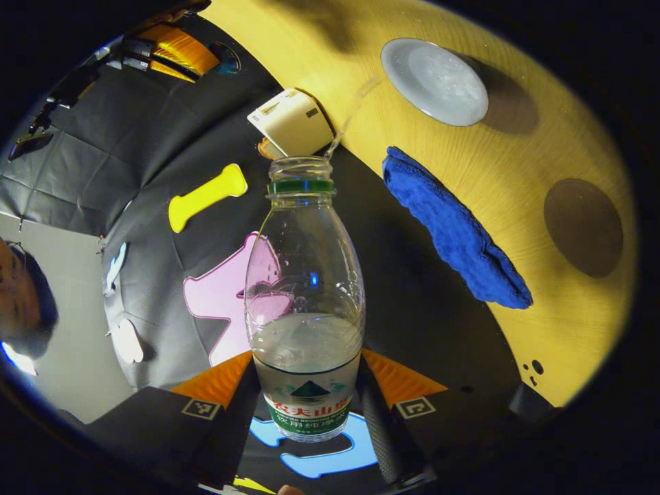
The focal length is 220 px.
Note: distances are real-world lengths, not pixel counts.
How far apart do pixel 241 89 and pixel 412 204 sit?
1.729ft

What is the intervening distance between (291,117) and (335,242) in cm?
47.7

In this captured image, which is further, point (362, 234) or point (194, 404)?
point (362, 234)

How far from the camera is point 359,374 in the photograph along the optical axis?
0.113 m

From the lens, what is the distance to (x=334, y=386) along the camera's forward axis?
0.093 meters

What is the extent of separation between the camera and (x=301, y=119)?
444 millimetres

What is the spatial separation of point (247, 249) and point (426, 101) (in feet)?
1.580

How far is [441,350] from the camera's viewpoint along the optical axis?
1.149ft

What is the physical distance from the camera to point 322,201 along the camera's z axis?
0.097 metres

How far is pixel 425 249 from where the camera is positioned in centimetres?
42.9

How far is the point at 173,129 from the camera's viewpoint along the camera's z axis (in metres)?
0.401

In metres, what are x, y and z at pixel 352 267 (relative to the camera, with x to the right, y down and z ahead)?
(0.010, 0.011, 0.102)

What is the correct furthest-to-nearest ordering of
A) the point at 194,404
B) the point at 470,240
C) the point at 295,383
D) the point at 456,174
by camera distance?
1. the point at 470,240
2. the point at 456,174
3. the point at 295,383
4. the point at 194,404

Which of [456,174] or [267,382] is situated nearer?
[267,382]

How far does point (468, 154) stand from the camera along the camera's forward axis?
6.91 inches

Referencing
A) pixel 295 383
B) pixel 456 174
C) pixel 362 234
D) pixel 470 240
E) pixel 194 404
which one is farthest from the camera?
pixel 362 234

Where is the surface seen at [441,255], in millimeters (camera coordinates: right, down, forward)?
(223, 17, 406)

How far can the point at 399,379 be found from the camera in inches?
3.66

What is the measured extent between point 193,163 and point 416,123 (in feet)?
2.322

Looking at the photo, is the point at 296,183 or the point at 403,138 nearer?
the point at 296,183

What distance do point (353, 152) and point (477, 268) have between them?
1.452ft

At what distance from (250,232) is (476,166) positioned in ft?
1.589

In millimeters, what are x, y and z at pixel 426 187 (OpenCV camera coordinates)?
(150, -104, 309)
